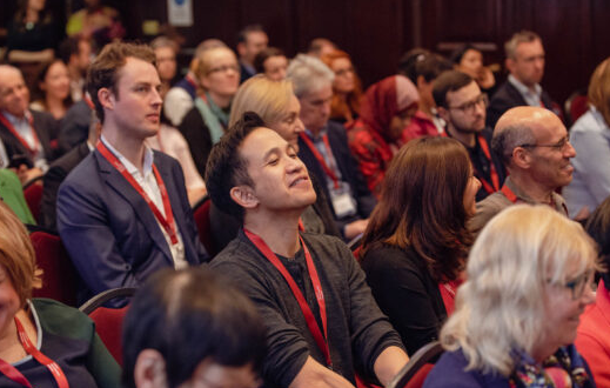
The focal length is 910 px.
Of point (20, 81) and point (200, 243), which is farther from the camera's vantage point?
point (20, 81)

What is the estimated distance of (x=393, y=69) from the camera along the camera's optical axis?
8.65m

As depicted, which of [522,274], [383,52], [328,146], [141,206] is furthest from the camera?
[383,52]

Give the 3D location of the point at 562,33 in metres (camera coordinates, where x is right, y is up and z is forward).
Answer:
(2.17, 1.35, 7.69)

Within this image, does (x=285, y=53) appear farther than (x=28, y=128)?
Yes

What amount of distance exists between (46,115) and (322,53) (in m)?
2.38

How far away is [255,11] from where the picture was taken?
9907 mm

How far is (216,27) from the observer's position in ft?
33.8

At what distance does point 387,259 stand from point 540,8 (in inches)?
215

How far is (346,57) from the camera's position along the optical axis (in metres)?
6.87

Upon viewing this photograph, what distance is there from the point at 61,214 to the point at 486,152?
2.31 meters

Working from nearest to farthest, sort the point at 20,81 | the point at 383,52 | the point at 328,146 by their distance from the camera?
the point at 328,146 < the point at 20,81 < the point at 383,52

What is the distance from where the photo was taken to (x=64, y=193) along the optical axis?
3.49m

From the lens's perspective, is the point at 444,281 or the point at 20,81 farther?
the point at 20,81

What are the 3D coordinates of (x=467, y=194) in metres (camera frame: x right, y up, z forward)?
(0.52, 0.00, 2.93)

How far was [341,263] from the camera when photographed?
2.76 metres

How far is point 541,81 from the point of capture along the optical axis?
7853mm

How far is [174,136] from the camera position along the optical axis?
5573 millimetres

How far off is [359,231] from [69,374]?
2.60 metres

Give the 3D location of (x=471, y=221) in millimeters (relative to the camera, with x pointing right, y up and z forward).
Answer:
(591, -98, 3219)

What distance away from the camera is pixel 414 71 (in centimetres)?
646

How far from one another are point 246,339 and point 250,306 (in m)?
0.08

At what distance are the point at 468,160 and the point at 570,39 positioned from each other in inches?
204
